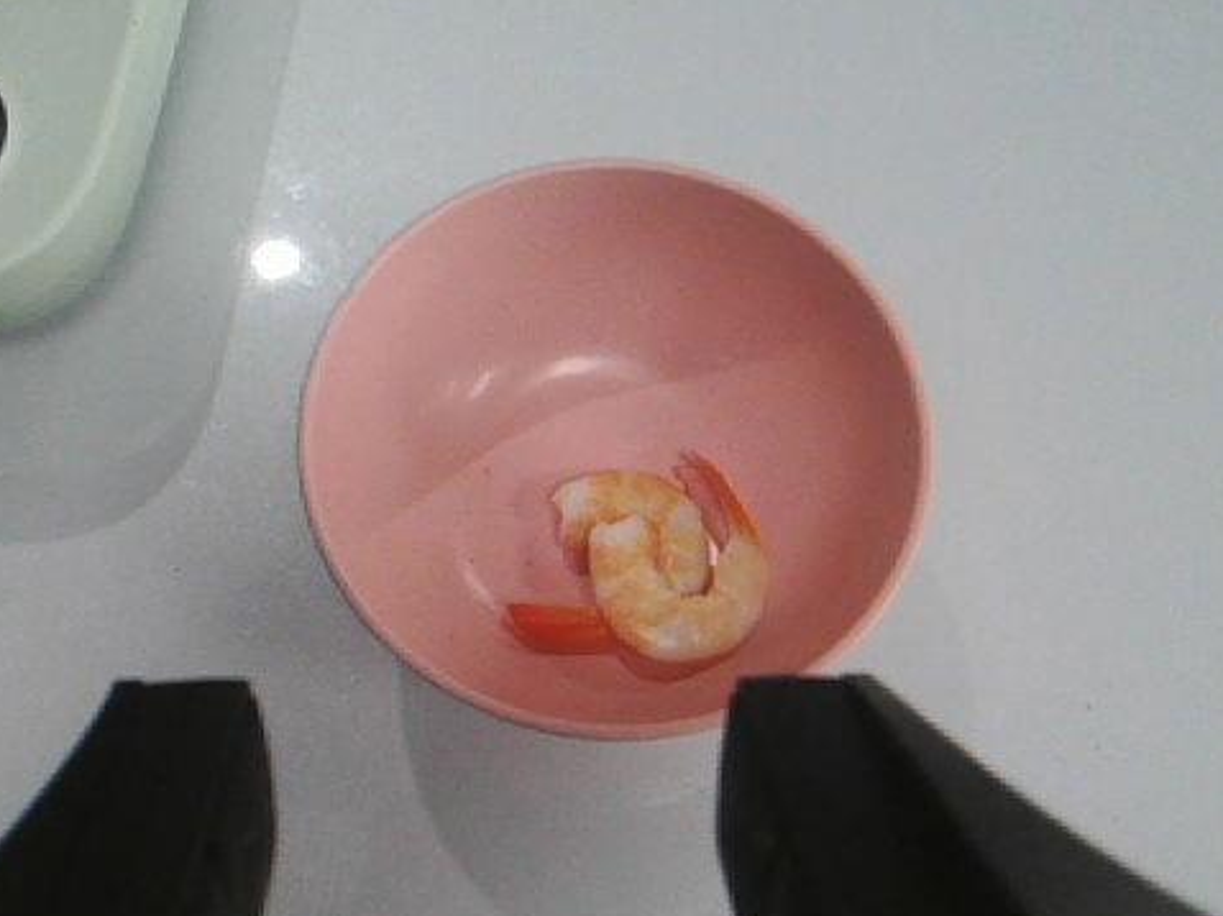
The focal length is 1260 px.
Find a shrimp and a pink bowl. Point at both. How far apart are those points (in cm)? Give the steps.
Shrimp: pixel (658, 569), depth ≈ 29.8 cm
Pink bowl: pixel (426, 362), depth ≈ 30.7 cm
Offset in the image plane ≈ 7.4 cm
Depth offset = 30.7 − 29.8 = 0.9 cm
Total distance = √(offset in the image plane² + depth offset²) = √(7.4² + 0.9²) = 7.5 cm
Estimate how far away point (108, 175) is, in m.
0.31
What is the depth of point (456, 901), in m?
0.29
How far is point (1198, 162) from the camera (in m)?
0.36
